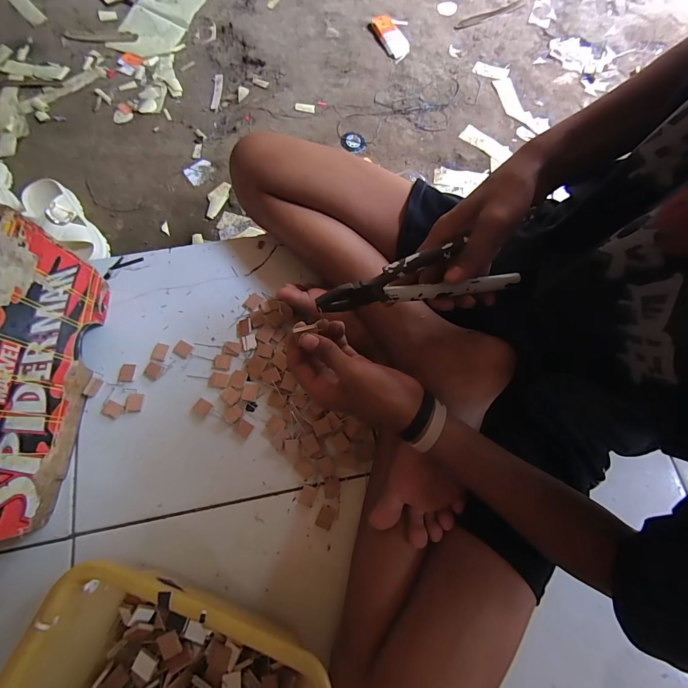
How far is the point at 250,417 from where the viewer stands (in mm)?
468

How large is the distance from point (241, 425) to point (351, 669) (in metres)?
0.28

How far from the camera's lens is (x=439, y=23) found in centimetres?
85.6

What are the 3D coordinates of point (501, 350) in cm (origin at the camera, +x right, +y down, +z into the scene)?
(16.5, 0.7, 35.8)

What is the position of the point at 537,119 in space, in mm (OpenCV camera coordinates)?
(436, -506, 768)

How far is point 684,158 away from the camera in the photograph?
8.48 inches

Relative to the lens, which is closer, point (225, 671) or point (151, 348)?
point (225, 671)

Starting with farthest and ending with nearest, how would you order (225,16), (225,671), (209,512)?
1. (225,16)
2. (209,512)
3. (225,671)

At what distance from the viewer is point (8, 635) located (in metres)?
0.40

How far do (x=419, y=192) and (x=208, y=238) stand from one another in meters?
0.44

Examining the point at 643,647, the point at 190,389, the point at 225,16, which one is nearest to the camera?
the point at 643,647

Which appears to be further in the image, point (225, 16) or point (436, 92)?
point (225, 16)

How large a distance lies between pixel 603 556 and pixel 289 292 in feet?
1.41

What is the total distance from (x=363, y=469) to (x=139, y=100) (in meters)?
1.02

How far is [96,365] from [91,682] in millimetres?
363

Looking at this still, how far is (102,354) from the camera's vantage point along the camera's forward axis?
49.5cm

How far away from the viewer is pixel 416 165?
73.4 centimetres

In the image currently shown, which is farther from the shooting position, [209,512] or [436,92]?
[436,92]

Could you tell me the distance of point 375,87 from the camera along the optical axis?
0.78m

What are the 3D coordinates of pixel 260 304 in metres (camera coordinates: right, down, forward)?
(-0.128, -0.060, 0.522)

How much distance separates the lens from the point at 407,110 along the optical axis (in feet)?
2.51

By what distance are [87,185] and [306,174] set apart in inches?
22.51

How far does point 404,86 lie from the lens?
785 millimetres
